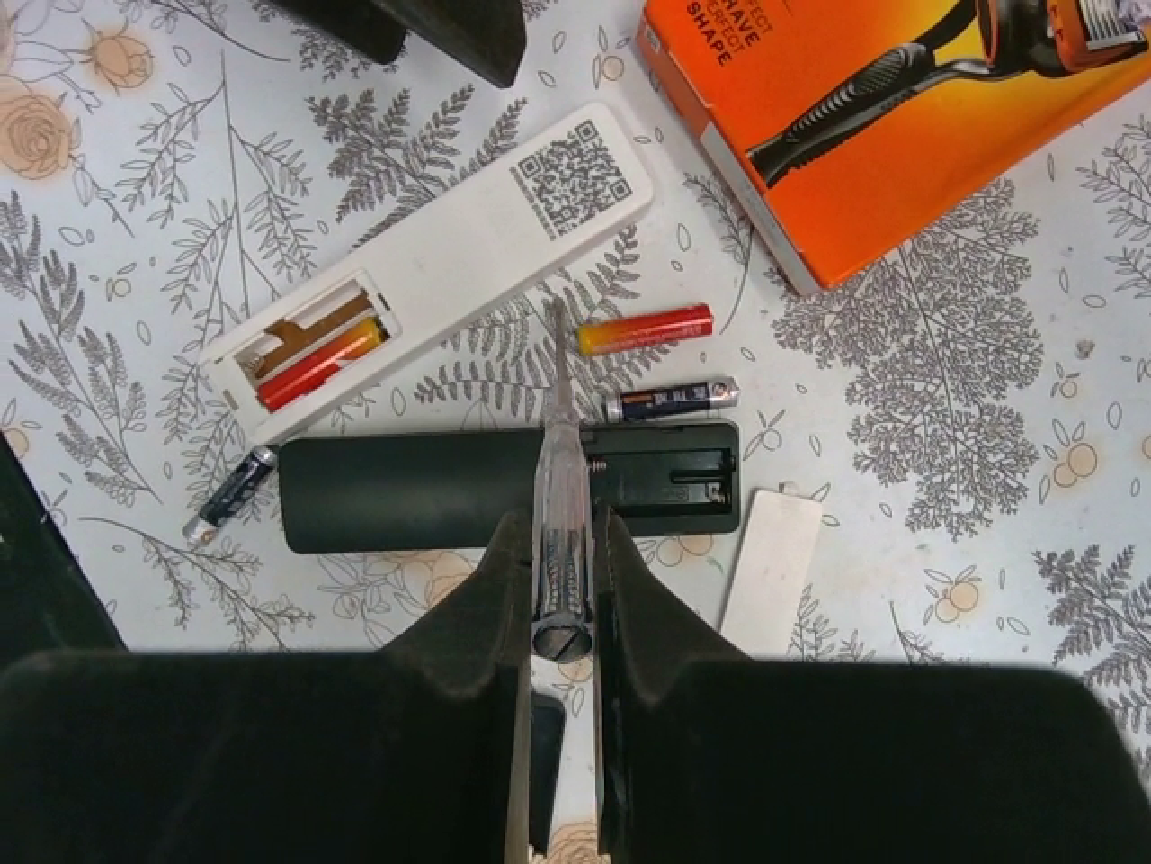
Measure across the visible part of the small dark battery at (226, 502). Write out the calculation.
Physical span ≈ 4.3 cm
Opposite edges: (190, 543), (273, 449)
Apparent span = √((273 - 190)² + (543 - 449)²) = 125 px
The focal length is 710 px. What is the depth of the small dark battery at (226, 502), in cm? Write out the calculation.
Depth = focal length · physical span / apparent span = 710 · 4.3 / 125 = 24.4 cm
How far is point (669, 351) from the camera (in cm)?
23.4
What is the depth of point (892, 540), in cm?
23.8
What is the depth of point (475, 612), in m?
0.091
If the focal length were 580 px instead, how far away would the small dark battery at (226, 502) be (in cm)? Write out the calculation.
Depth = focal length · physical span / apparent span = 580 · 4.3 / 125 = 20.0 cm
